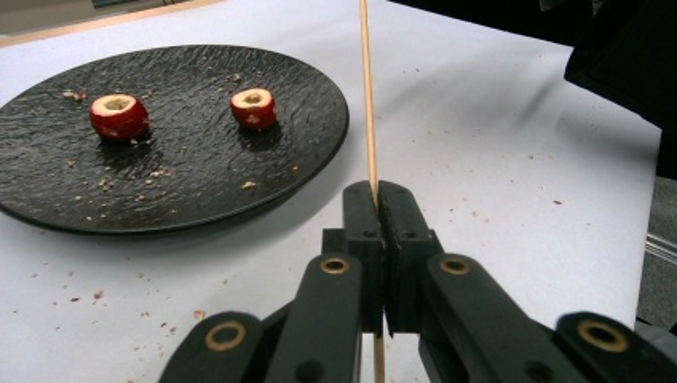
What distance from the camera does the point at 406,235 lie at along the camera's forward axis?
7.8 centimetres

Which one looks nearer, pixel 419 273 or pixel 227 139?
pixel 419 273

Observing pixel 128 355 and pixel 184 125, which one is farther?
pixel 184 125

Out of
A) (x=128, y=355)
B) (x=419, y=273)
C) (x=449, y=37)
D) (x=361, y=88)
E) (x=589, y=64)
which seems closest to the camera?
(x=419, y=273)

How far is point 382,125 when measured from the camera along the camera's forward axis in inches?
10.25

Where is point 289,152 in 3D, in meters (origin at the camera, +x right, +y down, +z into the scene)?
(-0.029, -0.023, 0.205)

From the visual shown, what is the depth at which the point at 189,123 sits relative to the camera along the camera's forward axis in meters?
0.23

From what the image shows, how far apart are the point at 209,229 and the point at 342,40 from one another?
28.6cm

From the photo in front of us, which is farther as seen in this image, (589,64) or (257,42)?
(257,42)

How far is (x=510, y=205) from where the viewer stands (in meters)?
0.20

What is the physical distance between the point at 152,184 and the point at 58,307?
68 millimetres

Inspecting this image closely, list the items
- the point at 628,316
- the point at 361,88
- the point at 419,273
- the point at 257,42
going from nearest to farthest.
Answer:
the point at 419,273, the point at 628,316, the point at 361,88, the point at 257,42

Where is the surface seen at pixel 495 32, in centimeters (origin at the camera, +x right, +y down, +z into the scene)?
(19.7, -20.0, 43.1)

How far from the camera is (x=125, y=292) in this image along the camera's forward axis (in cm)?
14.9

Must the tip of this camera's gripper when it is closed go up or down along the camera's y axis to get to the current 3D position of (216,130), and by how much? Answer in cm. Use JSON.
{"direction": "up", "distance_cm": 4.8}

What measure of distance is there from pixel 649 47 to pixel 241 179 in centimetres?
26.4

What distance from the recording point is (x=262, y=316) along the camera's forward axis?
0.14 metres

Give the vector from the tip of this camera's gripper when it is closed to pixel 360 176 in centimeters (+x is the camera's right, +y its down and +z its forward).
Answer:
(0.4, -1.7, 10.2)

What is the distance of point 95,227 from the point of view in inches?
5.70

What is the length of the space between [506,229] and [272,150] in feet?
0.46

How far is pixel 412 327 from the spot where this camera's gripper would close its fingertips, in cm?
4.3

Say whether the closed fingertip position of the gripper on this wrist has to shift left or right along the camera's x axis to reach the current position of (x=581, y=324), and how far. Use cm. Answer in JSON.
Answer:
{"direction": "right", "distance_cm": 3.1}

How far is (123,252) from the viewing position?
164mm

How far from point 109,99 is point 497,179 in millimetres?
246

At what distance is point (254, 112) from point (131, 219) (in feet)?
0.32

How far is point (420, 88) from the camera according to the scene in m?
0.31

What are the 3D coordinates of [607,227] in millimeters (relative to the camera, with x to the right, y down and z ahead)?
(152, 20, 194)
